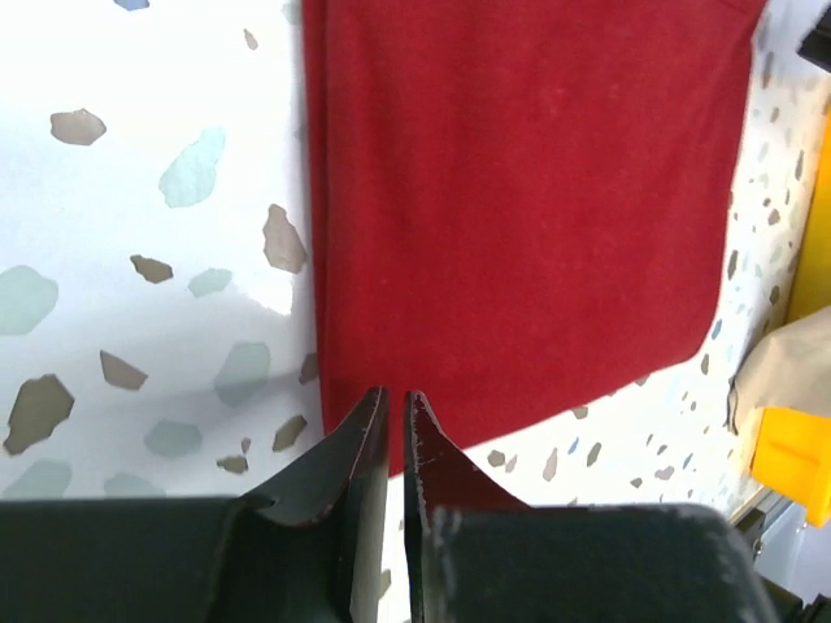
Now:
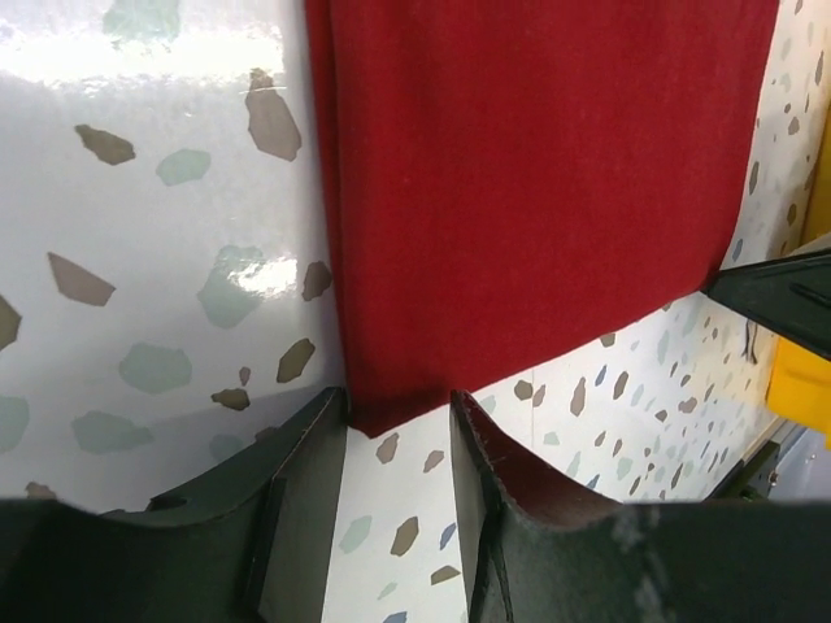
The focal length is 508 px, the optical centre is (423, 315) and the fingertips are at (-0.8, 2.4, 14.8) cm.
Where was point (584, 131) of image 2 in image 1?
[546, 238]
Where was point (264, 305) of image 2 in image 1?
[266, 388]
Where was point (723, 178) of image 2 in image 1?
[695, 268]
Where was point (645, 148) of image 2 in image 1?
[608, 248]
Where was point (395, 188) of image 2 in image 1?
[373, 289]
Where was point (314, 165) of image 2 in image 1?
[315, 276]
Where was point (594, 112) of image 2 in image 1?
[555, 221]
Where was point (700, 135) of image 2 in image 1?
[666, 233]
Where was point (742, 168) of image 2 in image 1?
[717, 257]
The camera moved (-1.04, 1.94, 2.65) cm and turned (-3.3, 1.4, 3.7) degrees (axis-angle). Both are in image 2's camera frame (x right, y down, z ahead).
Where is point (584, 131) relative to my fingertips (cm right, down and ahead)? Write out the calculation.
Match in image 1: (546, 238)
Lens distortion: small
Corrected for the turn = (546, 238) rotated by (3.3, -1.4, -3.7) degrees = (528, 201)
Disparity in y = 201 − 131 = 70 px
Pixels from centre = 201 − 315 = -114 px
Depth = (focal length × move down − pixels from centre × move ahead) / disparity = (508 × 1.94 − (-114) × 2.65) / 70 = (985.52 − (-302.1)) / 70 = 1287.62 / 70 = 18.4 cm
Right of the camera = (x − centre x) × depth / focal length = (584 − 423) × 18.4 / 508 = 5.8 cm
Down from the camera = (y − centre y) × depth / focal length = (131 − 315) × 18.4 / 508 = -6.7 cm
From the fingertips = (right, down, depth) − fingertips = (5.8, -6.7, 18.4) − (-0.8, 2.4, 14.8) = (6.6, -9.1, 3.6) cm
Between the fingers? no
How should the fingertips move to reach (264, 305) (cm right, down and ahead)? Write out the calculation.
Match in image 1: (266, 388)
Lens distortion: small
Corrected for the turn = (266, 388) rotated by (3.3, -1.4, -3.7) degrees = (258, 369)
Disparity in y = 369 − 305 = 64 px
Pixels from centre = 369 − 315 = 54 px
Depth = (focal length × move down − pixels from centre × move ahead) / disparity = (508 × 1.94 − 54 × 2.65) / 64 = (985.52 − 143.1) / 64 = 842.42 / 64 = 13.2 cm
Right of the camera = (x − centre x) × depth / focal length = (264 − 423) × 13.2 / 508 = -4.1 cm
Down from the camera = (y − centre y) × depth / focal length = (305 − 315) × 13.2 / 508 = -0.3 cm
From the fingertips = (right, down, depth) − fingertips = (-4.1, -0.3, 13.2) − (-0.8, 2.4, 14.8) = (-3.3, -2.7, -1.6) cm
Between the fingers? no
